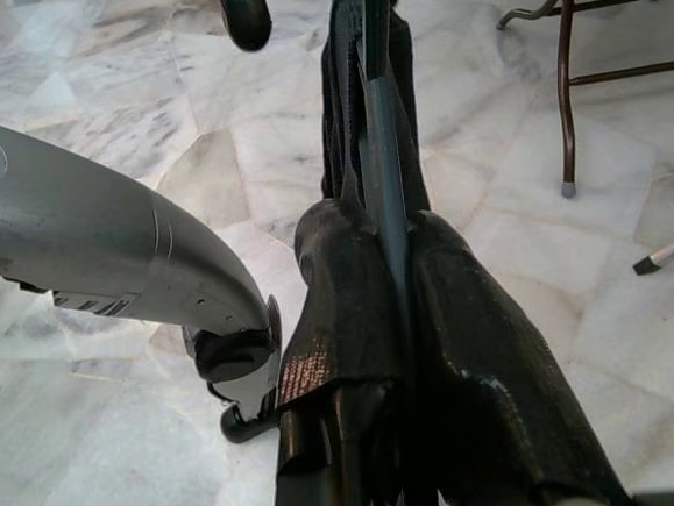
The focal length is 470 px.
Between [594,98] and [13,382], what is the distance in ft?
4.283

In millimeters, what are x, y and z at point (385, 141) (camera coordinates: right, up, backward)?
(9, 21, -88)

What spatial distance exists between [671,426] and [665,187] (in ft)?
1.423

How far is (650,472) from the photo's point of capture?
0.671m

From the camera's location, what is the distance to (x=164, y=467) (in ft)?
2.544

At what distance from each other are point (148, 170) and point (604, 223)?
0.986 metres

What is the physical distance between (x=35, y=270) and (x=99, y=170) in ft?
0.225

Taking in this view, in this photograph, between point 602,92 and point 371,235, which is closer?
point 371,235

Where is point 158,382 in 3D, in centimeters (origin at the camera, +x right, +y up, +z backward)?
(-32.8, -23.8, -86.2)

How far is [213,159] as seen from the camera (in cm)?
108.5

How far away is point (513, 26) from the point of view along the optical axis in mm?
1090

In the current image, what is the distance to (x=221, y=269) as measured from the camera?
1.163 ft

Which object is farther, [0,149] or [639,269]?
[639,269]

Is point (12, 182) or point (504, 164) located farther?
point (504, 164)

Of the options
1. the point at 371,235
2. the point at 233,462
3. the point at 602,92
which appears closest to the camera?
the point at 371,235

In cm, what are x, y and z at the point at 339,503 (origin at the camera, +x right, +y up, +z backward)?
(0.0, -3.8, -7.1)

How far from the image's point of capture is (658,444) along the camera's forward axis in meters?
0.688

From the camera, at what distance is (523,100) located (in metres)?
0.978

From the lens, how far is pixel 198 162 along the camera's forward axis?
1092 mm

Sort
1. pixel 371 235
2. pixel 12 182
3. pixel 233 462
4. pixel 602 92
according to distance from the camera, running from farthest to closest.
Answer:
pixel 602 92
pixel 233 462
pixel 12 182
pixel 371 235

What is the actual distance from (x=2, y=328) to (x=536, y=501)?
3.924 feet

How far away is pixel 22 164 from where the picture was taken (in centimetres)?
24.3

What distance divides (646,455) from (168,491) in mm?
742
